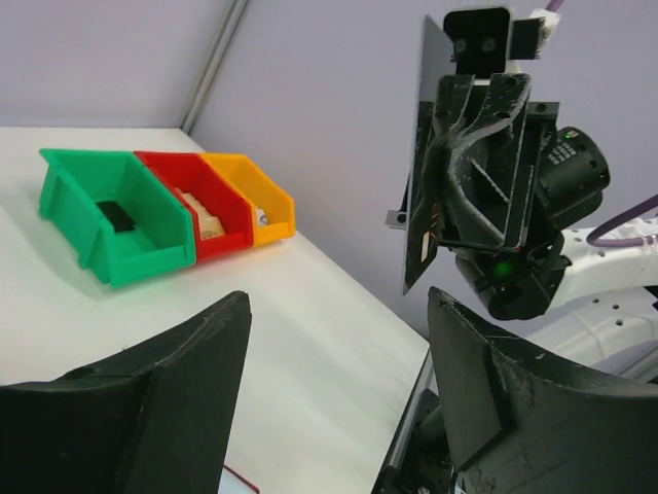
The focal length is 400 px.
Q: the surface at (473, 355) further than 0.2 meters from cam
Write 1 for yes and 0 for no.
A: 0
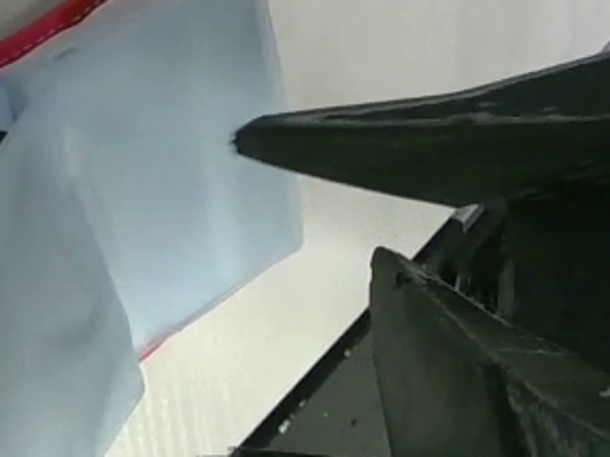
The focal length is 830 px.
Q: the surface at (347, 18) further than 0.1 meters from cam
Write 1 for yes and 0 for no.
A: 1
